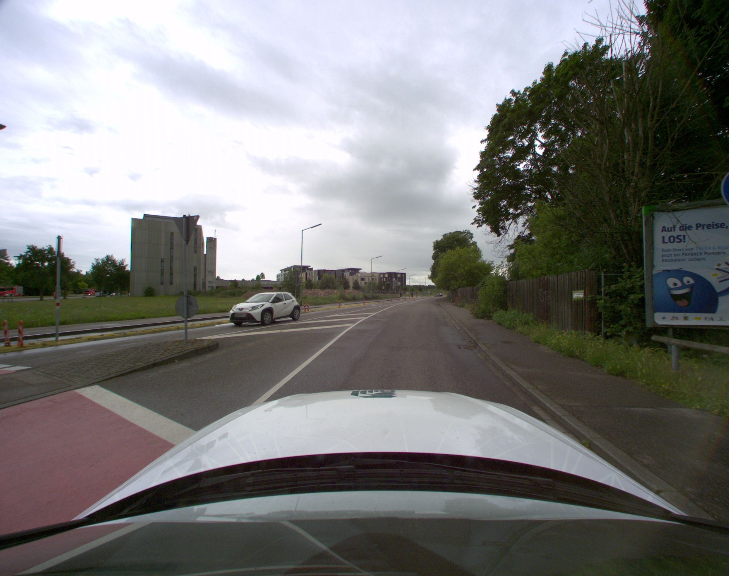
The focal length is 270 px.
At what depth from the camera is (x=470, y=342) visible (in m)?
8.71

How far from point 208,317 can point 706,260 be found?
20013 millimetres

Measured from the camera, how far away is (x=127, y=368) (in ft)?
16.0

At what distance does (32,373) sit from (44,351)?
9.09ft

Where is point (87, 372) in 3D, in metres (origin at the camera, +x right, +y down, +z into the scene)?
(-4.84, 1.46, 4.69)

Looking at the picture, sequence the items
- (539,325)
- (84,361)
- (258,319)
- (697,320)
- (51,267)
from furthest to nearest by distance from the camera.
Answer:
(51,267), (258,319), (539,325), (697,320), (84,361)

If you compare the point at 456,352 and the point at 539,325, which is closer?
the point at 456,352

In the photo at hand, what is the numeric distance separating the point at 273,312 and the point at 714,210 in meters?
13.9

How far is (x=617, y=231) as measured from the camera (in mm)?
7036

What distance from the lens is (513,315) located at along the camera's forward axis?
443 inches

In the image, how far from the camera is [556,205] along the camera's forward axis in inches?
303

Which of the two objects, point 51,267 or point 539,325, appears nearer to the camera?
point 539,325

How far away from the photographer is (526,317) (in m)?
10.5

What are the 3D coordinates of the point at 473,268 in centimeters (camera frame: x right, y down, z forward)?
(1521, -262, 3988)

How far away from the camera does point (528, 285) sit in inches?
449

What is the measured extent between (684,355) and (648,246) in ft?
7.71

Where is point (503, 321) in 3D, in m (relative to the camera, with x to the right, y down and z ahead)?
(5.76, 1.51, 11.75)

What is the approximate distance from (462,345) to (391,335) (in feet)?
8.11

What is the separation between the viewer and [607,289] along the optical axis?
259 inches

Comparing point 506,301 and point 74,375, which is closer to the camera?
point 74,375

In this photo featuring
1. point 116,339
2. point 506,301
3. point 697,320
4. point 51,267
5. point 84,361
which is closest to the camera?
point 84,361

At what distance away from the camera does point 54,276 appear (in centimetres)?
5224

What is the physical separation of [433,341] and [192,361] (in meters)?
6.36
